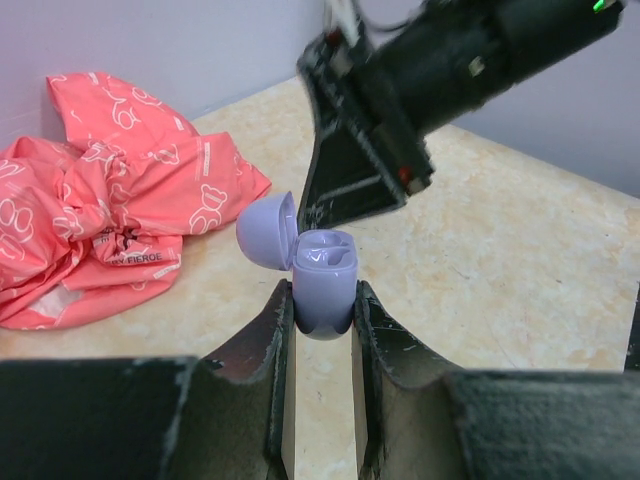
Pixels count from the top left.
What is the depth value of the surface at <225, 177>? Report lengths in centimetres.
I'd say 47.5cm.
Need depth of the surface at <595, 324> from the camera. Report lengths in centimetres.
I'd estimate 43.9cm.
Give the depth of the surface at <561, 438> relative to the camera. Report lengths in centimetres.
I'd estimate 3.1cm.
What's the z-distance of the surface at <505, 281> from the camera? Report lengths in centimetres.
About 47.3cm.
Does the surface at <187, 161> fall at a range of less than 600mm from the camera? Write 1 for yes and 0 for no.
1
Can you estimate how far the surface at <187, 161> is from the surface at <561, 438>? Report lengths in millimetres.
I'd say 474mm.
